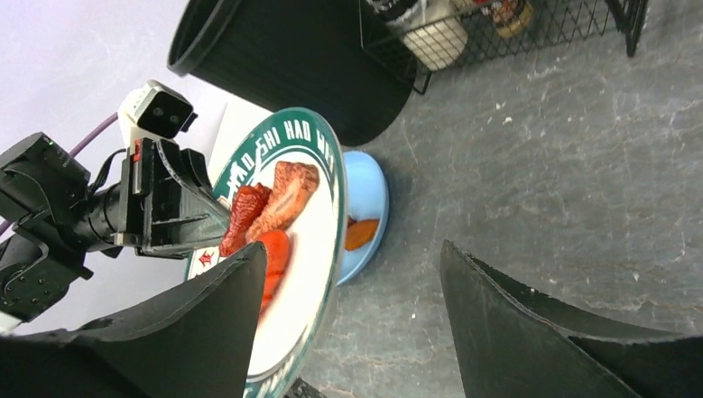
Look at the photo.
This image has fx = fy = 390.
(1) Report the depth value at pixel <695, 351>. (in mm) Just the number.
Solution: 40
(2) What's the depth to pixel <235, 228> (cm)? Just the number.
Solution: 28
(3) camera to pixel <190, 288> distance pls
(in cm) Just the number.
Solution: 10
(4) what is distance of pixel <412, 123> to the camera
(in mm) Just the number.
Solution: 527
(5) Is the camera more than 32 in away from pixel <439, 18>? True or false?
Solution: False
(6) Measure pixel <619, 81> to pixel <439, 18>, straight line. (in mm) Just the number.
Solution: 182
